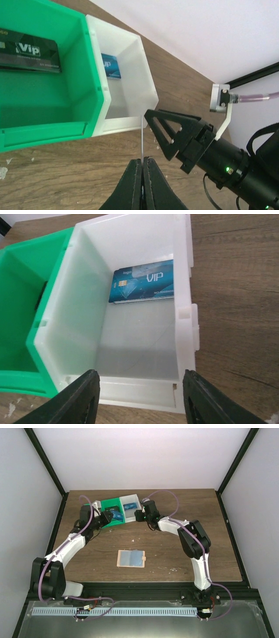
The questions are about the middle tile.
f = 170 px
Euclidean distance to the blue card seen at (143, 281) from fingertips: 14.5 cm
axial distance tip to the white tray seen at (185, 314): 2.4 cm
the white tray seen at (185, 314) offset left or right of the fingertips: Right: 2.7 cm
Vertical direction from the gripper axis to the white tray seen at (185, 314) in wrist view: Up
